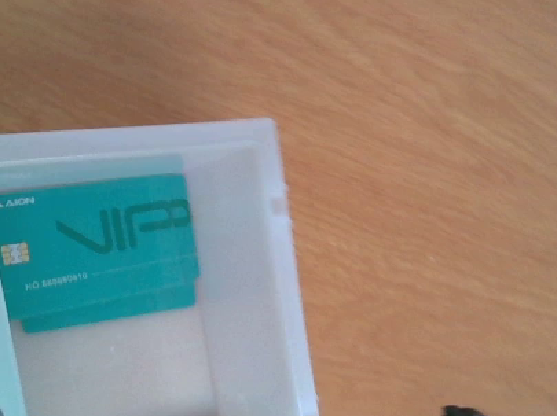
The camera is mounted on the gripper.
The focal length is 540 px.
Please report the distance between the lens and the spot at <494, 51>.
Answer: 41.9 centimetres
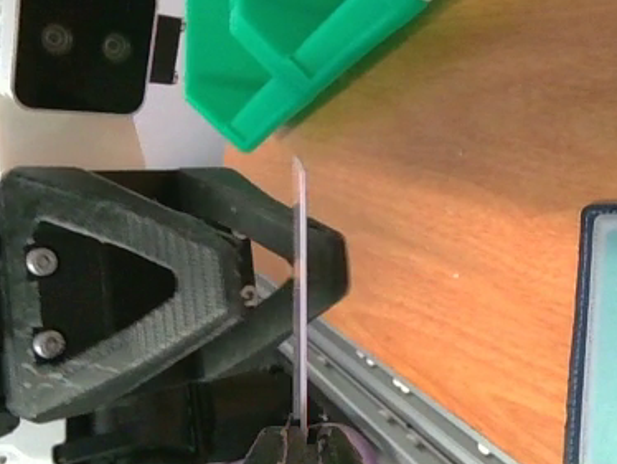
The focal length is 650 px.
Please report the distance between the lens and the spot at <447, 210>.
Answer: 33.1 centimetres
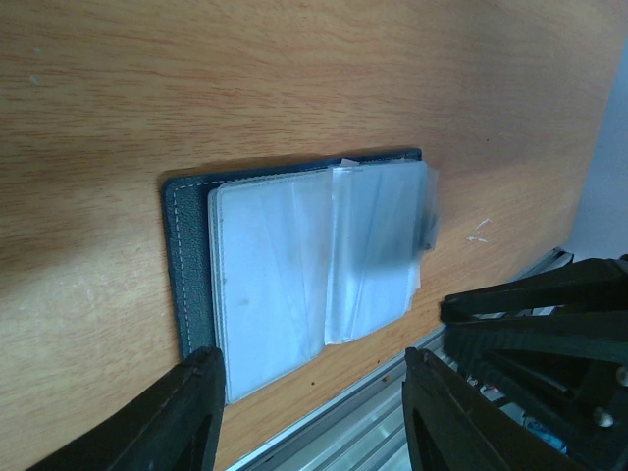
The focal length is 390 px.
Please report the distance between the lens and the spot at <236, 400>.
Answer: 16.8 centimetres
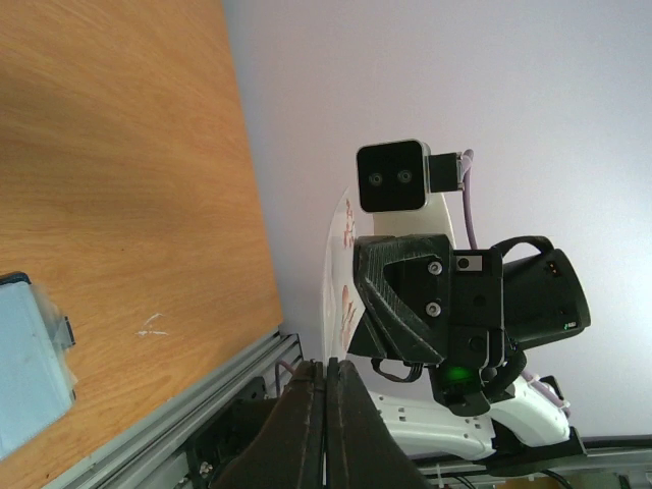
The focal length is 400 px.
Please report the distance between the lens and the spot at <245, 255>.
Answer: 64.3 centimetres
